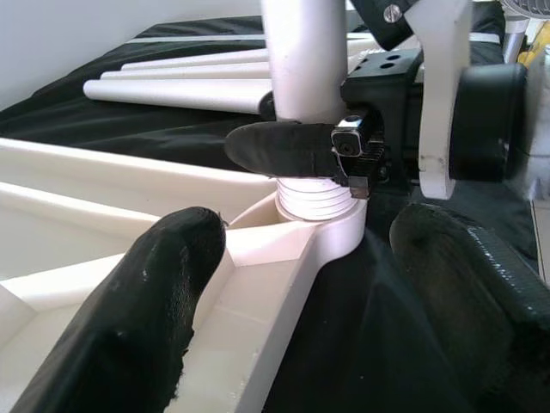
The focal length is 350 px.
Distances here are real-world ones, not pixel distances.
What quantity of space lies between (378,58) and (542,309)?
0.413ft

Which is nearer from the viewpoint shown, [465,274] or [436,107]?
[465,274]

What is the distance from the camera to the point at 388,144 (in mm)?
141

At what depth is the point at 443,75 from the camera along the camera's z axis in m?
0.118

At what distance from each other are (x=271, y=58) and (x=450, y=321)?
13.0 cm

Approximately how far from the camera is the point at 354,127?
0.131 meters

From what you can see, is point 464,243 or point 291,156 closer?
point 464,243

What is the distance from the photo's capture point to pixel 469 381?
6.7cm

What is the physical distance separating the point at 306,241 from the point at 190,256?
13.0cm

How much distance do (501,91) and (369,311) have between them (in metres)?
0.128

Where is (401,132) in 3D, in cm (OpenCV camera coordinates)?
(4.9, -2.9, 13.5)

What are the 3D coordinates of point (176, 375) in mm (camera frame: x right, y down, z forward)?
(-20, 35, 70)

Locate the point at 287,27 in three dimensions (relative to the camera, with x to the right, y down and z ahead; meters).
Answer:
(0.005, -0.073, 0.141)

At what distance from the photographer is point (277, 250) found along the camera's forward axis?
0.205 metres

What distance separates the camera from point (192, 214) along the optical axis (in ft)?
0.293

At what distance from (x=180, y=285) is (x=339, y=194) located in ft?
0.421

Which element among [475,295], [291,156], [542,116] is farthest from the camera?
[291,156]

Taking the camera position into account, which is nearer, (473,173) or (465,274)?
(465,274)

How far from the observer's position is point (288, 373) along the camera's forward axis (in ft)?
0.570

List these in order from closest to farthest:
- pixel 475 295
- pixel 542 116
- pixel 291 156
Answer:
pixel 475 295, pixel 542 116, pixel 291 156

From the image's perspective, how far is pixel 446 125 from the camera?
125mm

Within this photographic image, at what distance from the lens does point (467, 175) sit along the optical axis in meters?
0.133

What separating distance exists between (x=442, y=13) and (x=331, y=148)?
0.060m
